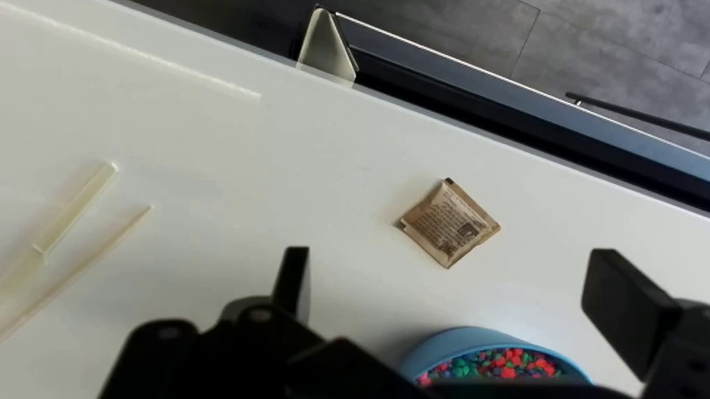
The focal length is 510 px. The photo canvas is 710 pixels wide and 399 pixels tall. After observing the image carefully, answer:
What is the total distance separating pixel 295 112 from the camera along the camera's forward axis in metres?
0.34

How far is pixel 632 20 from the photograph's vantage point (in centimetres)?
120.7

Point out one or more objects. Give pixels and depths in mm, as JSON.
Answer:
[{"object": "brown packet", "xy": [449, 223], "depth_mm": 370}]

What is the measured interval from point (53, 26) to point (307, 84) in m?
0.15

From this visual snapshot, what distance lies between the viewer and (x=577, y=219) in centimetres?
38.5

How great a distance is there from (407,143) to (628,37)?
110.9 cm

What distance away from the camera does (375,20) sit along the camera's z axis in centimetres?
115.0

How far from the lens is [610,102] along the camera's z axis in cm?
126.6

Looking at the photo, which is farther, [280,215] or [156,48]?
[280,215]

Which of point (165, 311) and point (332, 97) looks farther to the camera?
point (165, 311)

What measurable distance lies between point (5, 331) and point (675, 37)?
1.41 m

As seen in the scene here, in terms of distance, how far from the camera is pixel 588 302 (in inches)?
6.20

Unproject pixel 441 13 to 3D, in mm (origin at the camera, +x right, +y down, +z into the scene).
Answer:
(192, -415, 1161)

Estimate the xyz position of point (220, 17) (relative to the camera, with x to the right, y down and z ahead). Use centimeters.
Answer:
(-29.0, -39.1, 111.4)

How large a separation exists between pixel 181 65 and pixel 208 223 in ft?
0.35

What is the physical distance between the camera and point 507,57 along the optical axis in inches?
47.53

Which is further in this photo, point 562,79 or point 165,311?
point 562,79

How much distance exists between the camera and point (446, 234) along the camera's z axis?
0.37 metres
